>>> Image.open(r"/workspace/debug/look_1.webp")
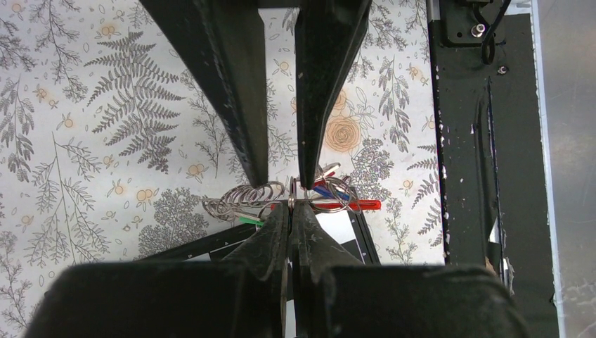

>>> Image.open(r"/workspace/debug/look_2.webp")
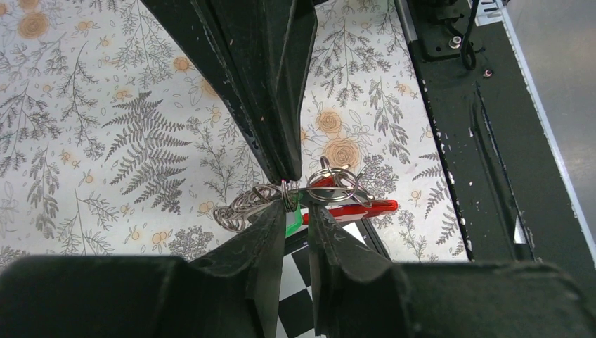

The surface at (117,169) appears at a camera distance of 34.5 cm.
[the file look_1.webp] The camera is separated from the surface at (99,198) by 31.3 cm.
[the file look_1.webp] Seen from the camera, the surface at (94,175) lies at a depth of 31.4 cm.
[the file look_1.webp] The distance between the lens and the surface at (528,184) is 34.0 cm.
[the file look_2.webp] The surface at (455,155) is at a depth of 34.0 cm.
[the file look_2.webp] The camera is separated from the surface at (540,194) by 32.5 cm.
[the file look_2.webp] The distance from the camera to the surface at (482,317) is 2.9 cm.
